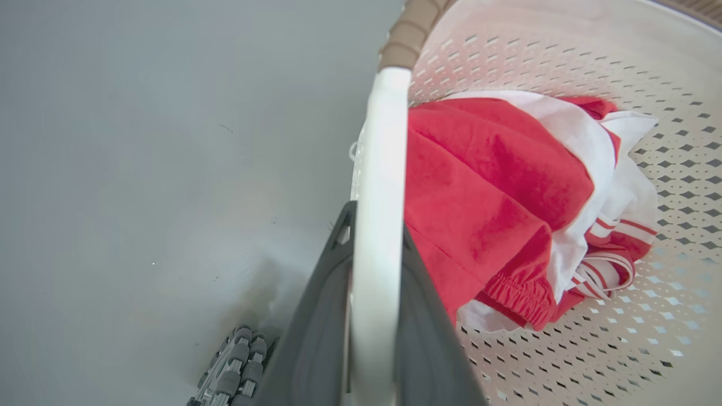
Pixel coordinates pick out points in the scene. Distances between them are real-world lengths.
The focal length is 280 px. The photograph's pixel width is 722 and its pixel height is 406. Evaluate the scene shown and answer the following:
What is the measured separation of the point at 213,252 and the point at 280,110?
0.428 ft

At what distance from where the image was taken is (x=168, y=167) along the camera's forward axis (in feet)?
0.713

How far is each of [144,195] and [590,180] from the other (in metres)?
0.313

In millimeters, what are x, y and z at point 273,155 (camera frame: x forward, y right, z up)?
(228, -72, 31)

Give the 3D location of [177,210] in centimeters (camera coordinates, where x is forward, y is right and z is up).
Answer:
(22.1, -14.8, -1.4)

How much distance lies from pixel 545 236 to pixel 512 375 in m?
0.104

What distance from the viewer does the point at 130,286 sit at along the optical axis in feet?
0.723

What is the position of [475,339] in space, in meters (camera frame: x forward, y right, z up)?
(0.202, 0.086, -0.108)

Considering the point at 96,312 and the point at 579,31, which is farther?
the point at 96,312

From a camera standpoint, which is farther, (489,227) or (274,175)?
(274,175)

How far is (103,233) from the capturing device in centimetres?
21.4

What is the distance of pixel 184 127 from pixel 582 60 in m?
0.279

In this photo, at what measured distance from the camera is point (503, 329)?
0.199 meters

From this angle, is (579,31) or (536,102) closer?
(579,31)

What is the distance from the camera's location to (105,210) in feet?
0.699

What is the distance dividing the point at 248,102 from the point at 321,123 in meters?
0.061

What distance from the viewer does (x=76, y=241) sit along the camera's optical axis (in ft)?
0.695

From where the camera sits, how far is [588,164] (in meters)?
0.160

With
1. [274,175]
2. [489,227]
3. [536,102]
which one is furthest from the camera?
[274,175]

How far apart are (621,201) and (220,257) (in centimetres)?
30.9

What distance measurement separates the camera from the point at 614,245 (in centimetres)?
20.0

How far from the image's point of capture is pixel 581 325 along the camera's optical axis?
0.211 m

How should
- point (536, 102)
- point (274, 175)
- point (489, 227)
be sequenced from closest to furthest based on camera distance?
point (489, 227)
point (536, 102)
point (274, 175)
